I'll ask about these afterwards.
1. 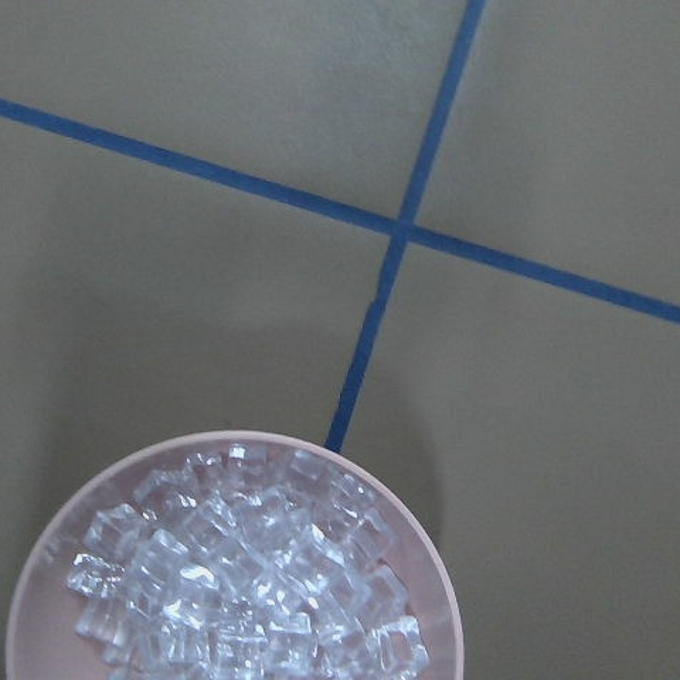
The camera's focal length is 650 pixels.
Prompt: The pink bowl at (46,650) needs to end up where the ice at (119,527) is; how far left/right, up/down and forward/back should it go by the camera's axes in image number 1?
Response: 3.1cm to the right, 5.5cm up, 1.7cm forward

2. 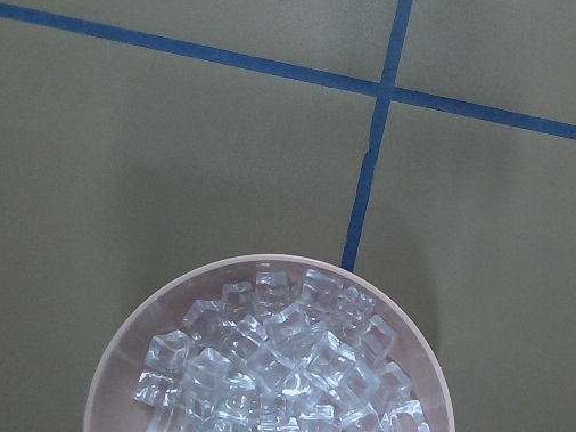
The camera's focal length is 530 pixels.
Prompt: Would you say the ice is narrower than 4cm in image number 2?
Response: yes

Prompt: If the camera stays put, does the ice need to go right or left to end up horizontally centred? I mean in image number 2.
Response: right

